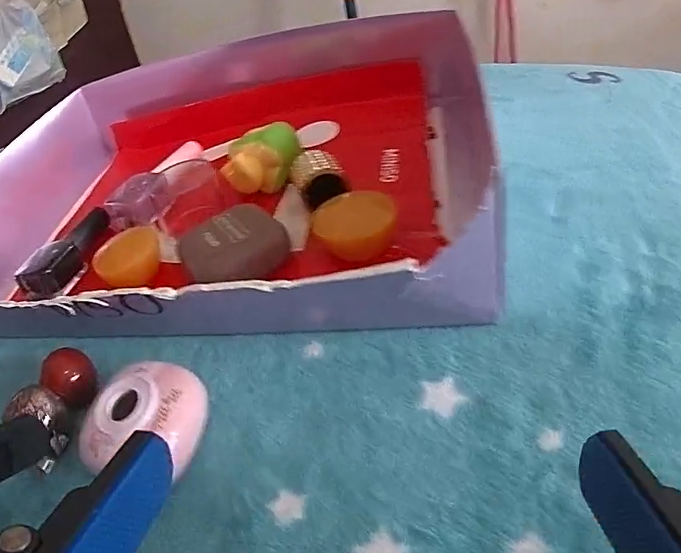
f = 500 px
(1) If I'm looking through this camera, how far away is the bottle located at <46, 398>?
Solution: about 7 in
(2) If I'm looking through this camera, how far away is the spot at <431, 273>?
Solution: about 6 in
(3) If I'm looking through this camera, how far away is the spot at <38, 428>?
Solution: about 6 in
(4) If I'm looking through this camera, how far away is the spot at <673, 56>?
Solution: about 40 in
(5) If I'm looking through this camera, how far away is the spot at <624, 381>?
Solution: about 6 in
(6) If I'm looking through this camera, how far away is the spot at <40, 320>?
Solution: about 8 in
